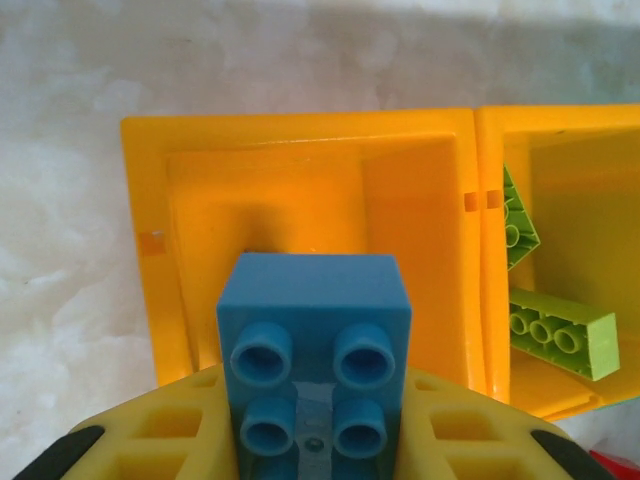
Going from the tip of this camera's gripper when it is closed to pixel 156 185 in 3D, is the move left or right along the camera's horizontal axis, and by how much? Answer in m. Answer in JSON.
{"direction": "left", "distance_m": 0.045}

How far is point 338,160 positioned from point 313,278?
14.4 cm

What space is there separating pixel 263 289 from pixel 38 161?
15.3 cm

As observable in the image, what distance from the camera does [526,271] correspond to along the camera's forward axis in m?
0.259

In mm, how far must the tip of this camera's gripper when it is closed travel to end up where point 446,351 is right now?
89

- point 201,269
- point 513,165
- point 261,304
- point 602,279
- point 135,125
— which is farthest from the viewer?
point 513,165

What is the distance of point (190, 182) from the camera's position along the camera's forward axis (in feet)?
0.604

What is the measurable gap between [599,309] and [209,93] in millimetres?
225

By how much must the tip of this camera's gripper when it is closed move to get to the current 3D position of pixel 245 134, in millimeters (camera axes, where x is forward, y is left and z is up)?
(22, 21, 66)

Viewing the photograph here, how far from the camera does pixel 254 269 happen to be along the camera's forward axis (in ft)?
0.243

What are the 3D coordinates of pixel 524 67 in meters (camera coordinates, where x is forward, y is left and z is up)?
(0.247, -0.134, 0.112)

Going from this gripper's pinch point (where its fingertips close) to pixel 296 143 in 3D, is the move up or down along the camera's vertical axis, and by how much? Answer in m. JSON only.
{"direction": "up", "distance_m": 0.066}

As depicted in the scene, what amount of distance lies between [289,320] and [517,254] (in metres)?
0.206

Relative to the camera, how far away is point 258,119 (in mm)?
117

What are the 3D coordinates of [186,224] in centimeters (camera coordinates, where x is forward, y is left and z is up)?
(18.5, 6.0, 0.9)

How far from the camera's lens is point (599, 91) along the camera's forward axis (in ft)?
0.888

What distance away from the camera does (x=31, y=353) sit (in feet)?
0.562

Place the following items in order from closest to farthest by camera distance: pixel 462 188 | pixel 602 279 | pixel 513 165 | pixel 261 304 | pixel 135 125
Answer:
pixel 261 304 → pixel 135 125 → pixel 462 188 → pixel 602 279 → pixel 513 165

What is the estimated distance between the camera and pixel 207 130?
0.369 feet

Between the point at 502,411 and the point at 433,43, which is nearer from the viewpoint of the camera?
the point at 502,411

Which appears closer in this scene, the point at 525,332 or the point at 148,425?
the point at 148,425

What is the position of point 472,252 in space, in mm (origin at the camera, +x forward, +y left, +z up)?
(149, -60, -3)

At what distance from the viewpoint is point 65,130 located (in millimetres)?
168

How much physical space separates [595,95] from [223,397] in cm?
31.8

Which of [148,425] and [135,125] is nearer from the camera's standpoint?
[148,425]

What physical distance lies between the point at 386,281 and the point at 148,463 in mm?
47

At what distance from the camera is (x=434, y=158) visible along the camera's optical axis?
15.4 cm
